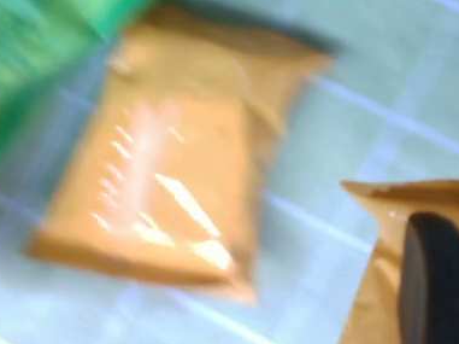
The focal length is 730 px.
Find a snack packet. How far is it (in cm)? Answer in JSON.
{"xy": [156, 202], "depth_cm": 21.6}
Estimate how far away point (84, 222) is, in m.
0.22
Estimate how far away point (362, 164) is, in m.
0.23
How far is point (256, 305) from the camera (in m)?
0.23
